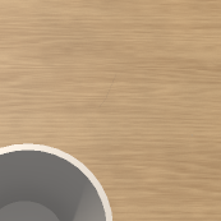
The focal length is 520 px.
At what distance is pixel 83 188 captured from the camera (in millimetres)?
248

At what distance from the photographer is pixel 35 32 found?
0.34 metres

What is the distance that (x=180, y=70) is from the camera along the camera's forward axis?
0.35 meters

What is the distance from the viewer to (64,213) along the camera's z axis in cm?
28.8
